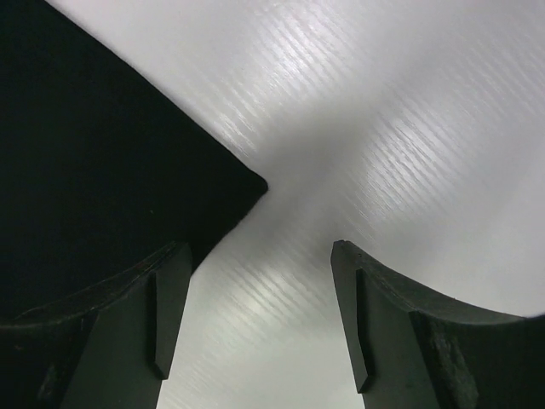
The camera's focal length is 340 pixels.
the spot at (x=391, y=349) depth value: 8cm
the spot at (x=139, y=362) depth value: 9cm
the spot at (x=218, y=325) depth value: 17cm
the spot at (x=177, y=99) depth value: 14cm
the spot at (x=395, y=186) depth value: 14cm
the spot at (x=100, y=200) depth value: 15cm
